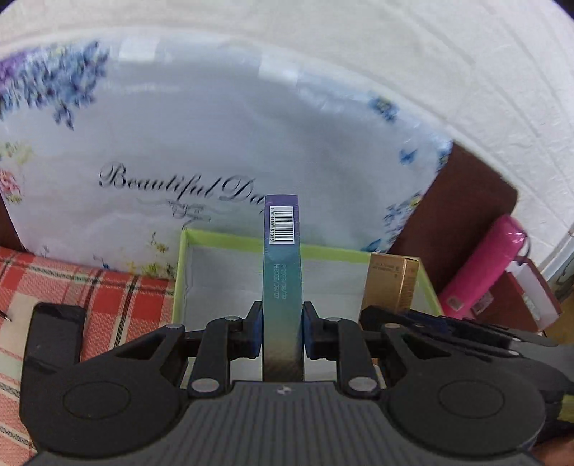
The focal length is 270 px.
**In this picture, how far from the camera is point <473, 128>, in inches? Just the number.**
9.0

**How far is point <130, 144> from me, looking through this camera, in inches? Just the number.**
7.2

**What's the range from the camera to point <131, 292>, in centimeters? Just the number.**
26.8

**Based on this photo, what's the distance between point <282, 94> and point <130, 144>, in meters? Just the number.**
0.129

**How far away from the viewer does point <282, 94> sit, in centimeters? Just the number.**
17.7

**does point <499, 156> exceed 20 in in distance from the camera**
no

